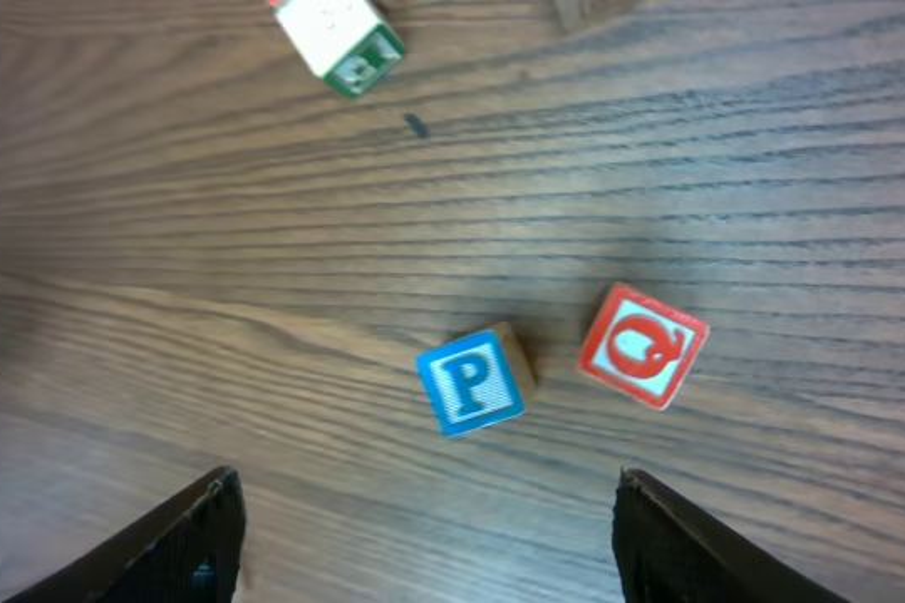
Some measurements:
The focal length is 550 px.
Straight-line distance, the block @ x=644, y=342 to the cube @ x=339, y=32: 5.7 inches.
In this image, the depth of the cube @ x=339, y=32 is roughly 7.4 inches.
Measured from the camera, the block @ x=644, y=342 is 6.4 inches away.
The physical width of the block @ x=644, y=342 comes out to 1.2 inches.
